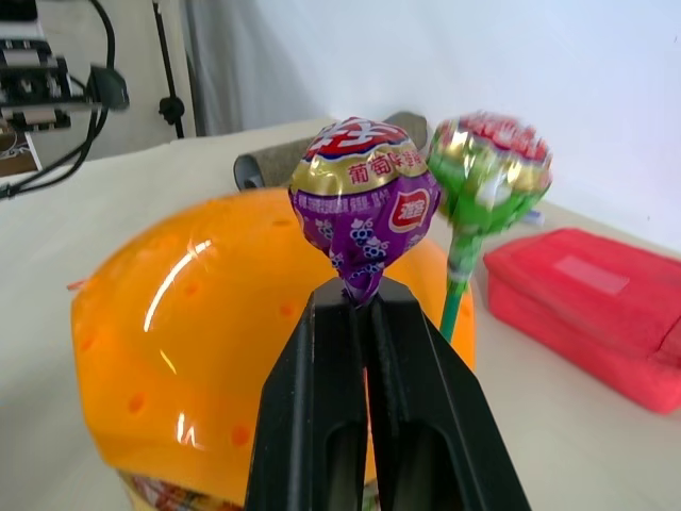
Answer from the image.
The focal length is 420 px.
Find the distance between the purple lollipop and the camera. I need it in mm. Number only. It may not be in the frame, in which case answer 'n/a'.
73

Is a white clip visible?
No.

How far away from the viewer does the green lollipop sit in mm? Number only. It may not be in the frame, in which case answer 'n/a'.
84

